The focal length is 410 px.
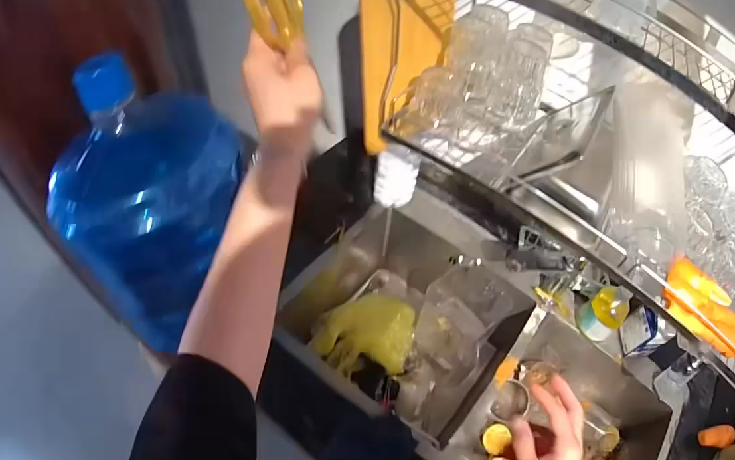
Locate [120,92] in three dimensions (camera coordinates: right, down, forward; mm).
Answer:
(-257, -160, 365)

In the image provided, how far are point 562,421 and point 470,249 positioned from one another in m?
0.528

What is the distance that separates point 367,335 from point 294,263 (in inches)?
9.19

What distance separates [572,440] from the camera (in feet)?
0.995

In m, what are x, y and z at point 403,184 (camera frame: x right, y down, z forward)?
(0.074, -0.093, 0.821)

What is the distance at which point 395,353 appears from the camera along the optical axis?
0.839m

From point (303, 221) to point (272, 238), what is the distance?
50.5cm

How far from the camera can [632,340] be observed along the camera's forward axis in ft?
2.211

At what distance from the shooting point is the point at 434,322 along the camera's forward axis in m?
0.897

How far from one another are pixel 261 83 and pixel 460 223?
0.647 m

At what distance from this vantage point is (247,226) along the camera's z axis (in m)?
0.290

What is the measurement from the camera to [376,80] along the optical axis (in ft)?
1.882

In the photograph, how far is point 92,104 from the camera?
35.1cm

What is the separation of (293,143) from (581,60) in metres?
0.577

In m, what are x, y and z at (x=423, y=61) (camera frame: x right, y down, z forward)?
(0.098, -0.282, 0.635)

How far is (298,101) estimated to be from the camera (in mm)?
293

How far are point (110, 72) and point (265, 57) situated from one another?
0.638ft

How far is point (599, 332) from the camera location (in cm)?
67.5
